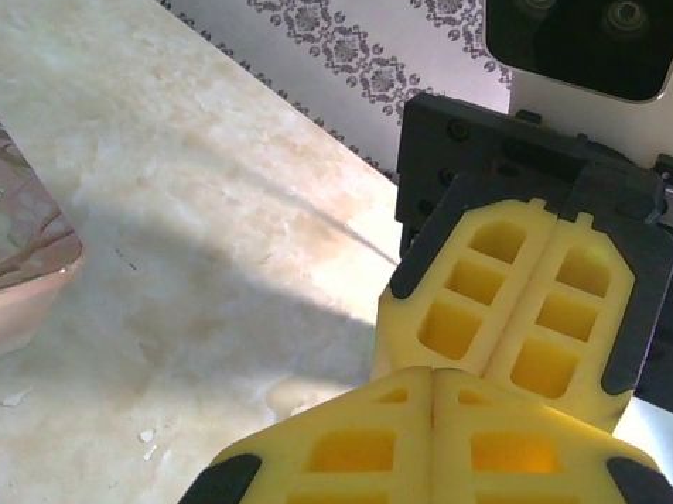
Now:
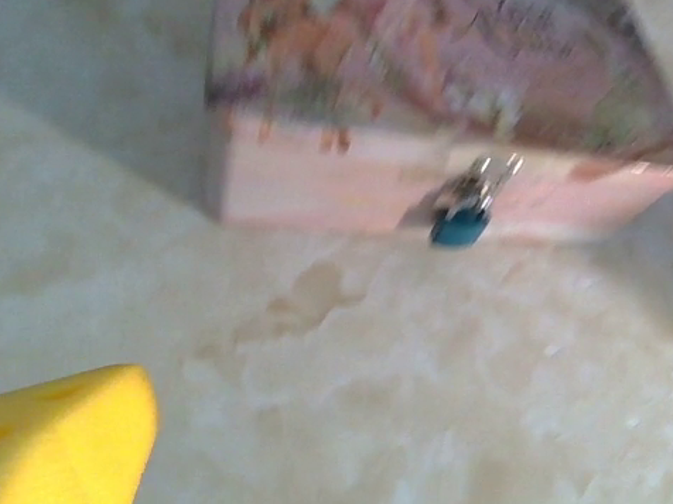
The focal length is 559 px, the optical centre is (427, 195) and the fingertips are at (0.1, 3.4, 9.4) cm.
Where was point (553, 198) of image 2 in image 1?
out of view
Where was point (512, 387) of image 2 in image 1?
out of view
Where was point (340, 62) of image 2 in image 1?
out of view
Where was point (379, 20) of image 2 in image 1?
out of view
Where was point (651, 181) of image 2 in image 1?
[22, 294]
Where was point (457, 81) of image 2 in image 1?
out of view
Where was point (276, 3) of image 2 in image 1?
out of view
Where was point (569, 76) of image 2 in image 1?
out of view
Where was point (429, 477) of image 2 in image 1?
out of view
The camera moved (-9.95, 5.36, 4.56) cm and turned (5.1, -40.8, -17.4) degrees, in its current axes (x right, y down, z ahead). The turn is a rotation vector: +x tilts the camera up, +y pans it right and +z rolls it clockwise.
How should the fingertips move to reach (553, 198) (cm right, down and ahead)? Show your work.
Same point in image 1: out of view, so can't triangulate
Estimated depth: about 28.2 cm
Right of the camera = (x - centre x) * depth / focal length = (553 - 427) * 28.2 / 559 = 6.4 cm
Down from the camera = (y - centre y) * depth / focal length = (198 - 195) * 28.2 / 559 = 0.2 cm
From the fingertips = (right, down, depth) - fingertips = (6.4, 0.2, 28.2) - (0.1, 3.4, 9.4) = (6.3, -3.2, 18.8) cm
Between the fingers? no
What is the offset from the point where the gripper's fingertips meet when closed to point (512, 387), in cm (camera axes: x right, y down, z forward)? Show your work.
Same point in image 1: out of view, so can't triangulate
Estimated depth: about 27.6 cm
Right of the camera = (x - centre x) * depth / focal length = (512 - 427) * 27.6 / 559 = 4.2 cm
Down from the camera = (y - centre y) * depth / focal length = (387 - 195) * 27.6 / 559 = 9.5 cm
From the fingertips = (right, down, depth) - fingertips = (4.2, 9.5, 27.6) - (0.1, 3.4, 9.4) = (4.1, 6.1, 18.2) cm
Between the fingers? no
